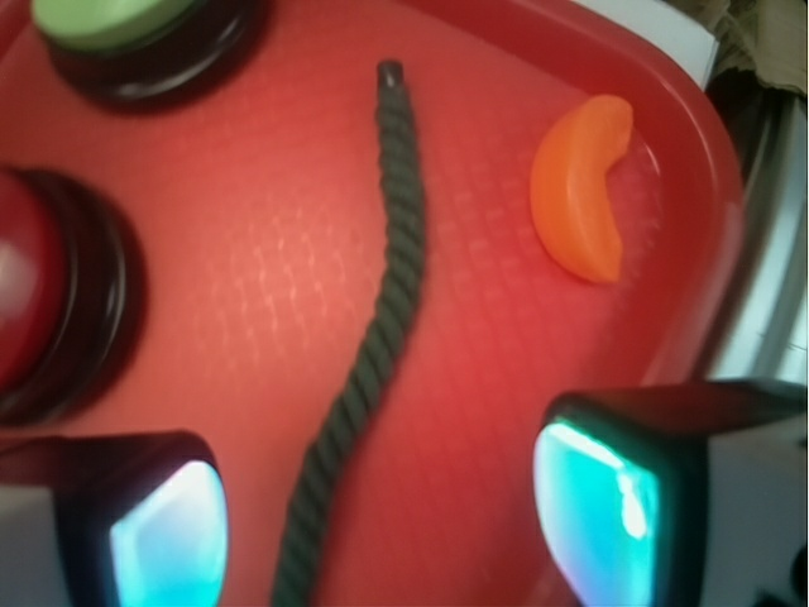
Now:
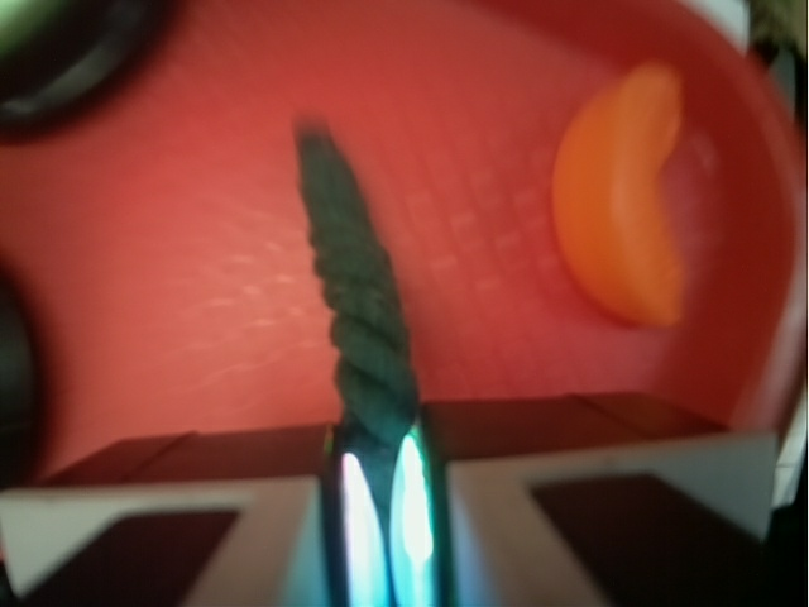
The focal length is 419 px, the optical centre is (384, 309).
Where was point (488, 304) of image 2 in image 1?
[477, 259]
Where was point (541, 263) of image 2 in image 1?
[519, 233]
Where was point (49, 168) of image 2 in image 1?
[156, 138]
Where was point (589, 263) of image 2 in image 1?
[551, 231]
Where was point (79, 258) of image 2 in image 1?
[176, 206]
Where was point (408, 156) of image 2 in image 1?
[427, 149]
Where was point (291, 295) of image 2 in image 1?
[334, 243]
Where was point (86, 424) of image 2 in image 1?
[172, 327]
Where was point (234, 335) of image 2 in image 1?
[290, 269]
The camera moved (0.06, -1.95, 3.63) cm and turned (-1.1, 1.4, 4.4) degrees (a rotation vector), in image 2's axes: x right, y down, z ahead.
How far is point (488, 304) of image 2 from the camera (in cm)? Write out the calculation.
In image 1: (477, 259)
Lens distortion: small
Without the rotation = (477, 259) rotated by (1.1, -1.4, -4.4) degrees = (462, 245)
Shift in y = 245 − 304 = -59 px
Pixels from centre = 245 − 309 = -64 px
Depth = (focal length × move down − pixels from centre × move ahead) ÷ shift = (419 × (-1.95) − (-64) × 3.63) ÷ (-59) = (-817.05 − (-232.32)) ÷ (-59) = -584.73 ÷ (-59) = 9.9 cm
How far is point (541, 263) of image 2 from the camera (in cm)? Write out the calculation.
In image 1: (519, 233)
Lens distortion: small
Without the rotation = (519, 233) rotated by (1.1, -1.4, -4.4) degrees = (502, 216)
Shift in y = 216 − 263 = -47 px
Pixels from centre = 216 − 309 = -93 px
Depth = (focal length × move down − pixels from centre × move ahead) ÷ shift = (419 × (-1.95) − (-93) × 3.63) ÷ (-47) = (-817.05 − (-337.59)) ÷ (-47) = -479.46 ÷ (-47) = 10.2 cm
